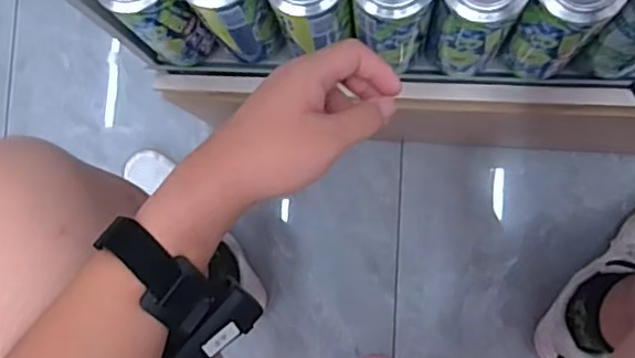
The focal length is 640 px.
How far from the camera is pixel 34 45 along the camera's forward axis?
3.432 feet

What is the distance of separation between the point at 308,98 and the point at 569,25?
229 mm

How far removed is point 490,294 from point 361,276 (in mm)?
183

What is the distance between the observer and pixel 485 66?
2.039 ft

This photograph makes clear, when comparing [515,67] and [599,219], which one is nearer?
[515,67]

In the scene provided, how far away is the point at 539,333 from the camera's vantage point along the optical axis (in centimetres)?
85.9

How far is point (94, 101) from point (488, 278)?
0.664 m

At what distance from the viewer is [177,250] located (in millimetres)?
349

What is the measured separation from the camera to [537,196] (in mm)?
924

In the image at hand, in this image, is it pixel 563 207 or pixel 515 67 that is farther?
pixel 563 207

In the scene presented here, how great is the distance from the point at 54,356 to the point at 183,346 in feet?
0.264

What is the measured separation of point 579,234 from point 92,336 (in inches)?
29.68

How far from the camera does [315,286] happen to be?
3.065ft

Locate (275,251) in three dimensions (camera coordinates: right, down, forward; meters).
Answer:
(-0.064, 0.108, 0.937)

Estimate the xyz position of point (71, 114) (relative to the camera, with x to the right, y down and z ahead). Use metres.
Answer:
(-0.400, -0.104, 1.016)

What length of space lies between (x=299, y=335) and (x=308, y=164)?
60.6cm

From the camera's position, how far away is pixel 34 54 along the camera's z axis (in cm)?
104.3

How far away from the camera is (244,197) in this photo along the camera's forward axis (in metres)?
0.365

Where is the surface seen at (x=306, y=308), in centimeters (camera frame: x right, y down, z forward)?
(-1.8, 19.2, 93.2)

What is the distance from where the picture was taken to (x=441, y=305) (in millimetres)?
916
